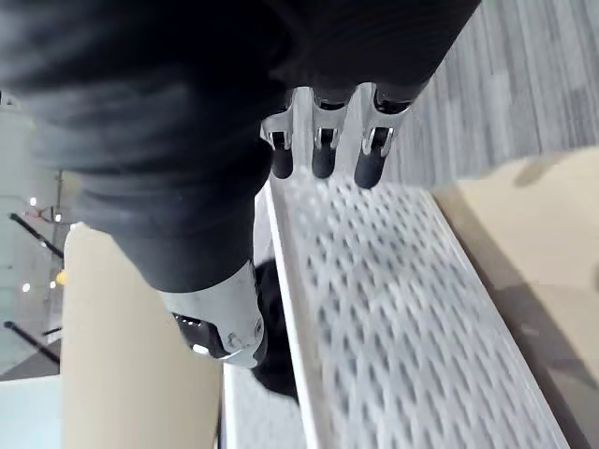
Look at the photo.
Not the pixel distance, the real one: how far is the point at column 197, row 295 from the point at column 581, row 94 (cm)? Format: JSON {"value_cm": 69.2}
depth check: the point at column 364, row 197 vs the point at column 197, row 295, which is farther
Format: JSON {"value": "point at column 364, row 197"}
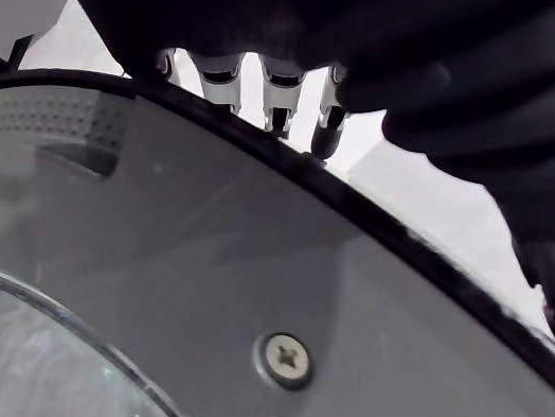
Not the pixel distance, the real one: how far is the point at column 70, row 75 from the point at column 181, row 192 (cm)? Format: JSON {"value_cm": 5.5}
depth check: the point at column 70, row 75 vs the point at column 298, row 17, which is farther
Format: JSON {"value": "point at column 70, row 75"}
